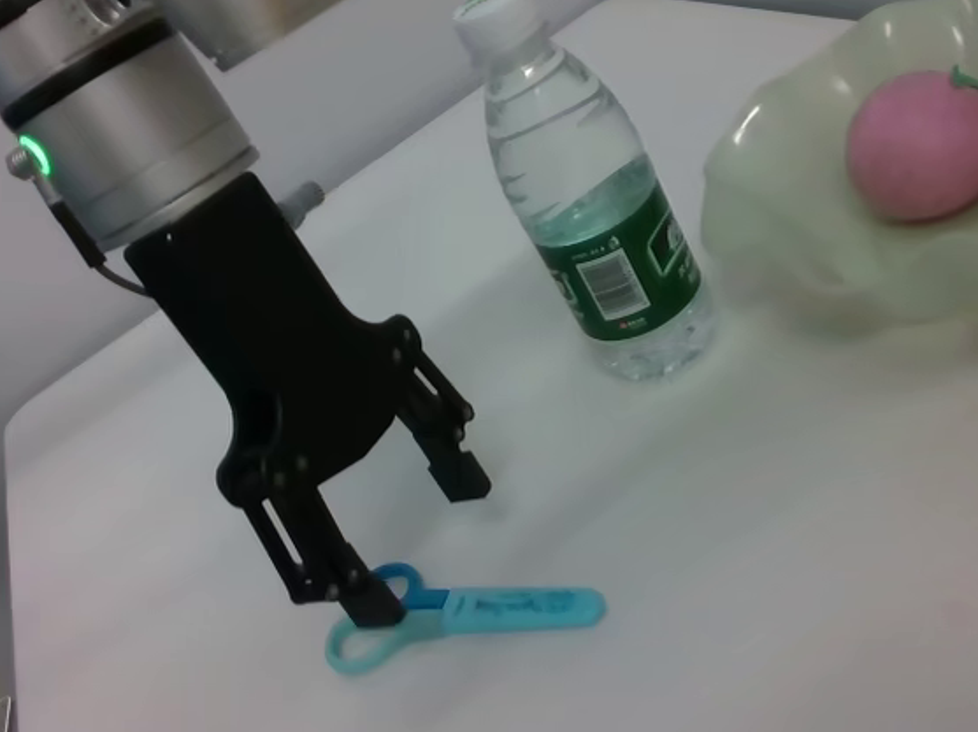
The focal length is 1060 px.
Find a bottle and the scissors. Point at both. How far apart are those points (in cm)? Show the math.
Bottle: pixel (604, 225), depth: about 42.6 cm
Scissors: pixel (481, 610), depth: about 40.5 cm
Offset in the image plane: about 15.7 cm
Depth offset = 42.6 - 40.5 = 2.1 cm
Total distance = sqrt(offset in the image plane^2 + depth offset^2) = sqrt(15.7^2 + 2.1^2) = 15.8 cm
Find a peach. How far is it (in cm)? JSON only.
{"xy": [929, 144], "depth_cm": 43.4}
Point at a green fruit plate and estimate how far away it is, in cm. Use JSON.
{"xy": [824, 258], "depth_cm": 47.2}
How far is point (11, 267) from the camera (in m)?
0.783
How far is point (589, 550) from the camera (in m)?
0.414
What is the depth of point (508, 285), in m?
0.603
